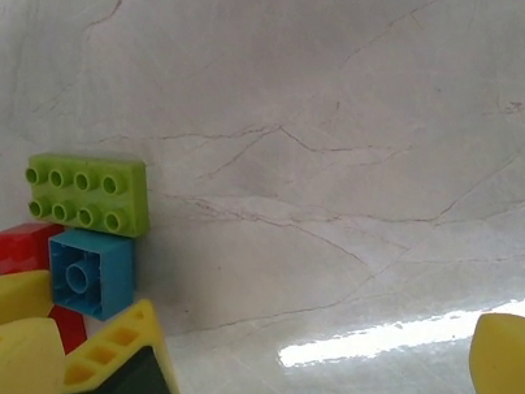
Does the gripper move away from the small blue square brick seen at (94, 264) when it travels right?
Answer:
Yes
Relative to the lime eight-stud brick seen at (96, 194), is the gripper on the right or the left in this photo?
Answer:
Right
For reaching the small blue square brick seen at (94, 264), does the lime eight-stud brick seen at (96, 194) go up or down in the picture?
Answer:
Down
